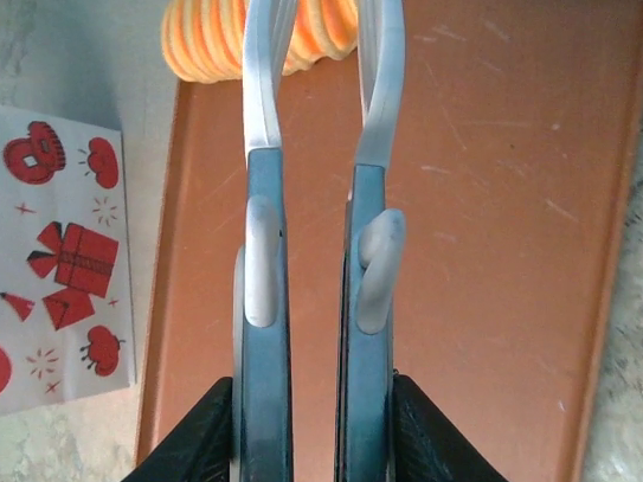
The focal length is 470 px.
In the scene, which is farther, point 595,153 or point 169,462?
point 595,153

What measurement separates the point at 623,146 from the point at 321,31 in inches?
5.53

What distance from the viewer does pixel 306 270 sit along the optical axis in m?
0.260

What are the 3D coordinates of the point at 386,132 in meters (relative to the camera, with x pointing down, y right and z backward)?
(-0.023, 0.014, -0.097)

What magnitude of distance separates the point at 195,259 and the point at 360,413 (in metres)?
0.252

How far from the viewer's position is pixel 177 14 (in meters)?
0.273

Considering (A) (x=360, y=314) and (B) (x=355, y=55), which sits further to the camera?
(B) (x=355, y=55)

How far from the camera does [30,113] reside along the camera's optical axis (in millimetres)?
327

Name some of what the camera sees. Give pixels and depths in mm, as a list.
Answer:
- loaf (201, 33): 263 mm

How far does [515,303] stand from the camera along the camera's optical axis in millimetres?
197

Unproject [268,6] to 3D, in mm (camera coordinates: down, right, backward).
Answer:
(-53, -12, -104)

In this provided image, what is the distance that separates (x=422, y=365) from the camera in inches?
8.60

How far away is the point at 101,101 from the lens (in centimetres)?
40.6

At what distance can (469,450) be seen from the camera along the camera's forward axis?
0.064 m

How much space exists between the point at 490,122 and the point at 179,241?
0.722 ft

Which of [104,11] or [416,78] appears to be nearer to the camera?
[416,78]

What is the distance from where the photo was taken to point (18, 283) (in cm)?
29.8

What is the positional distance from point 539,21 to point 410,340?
15.0cm
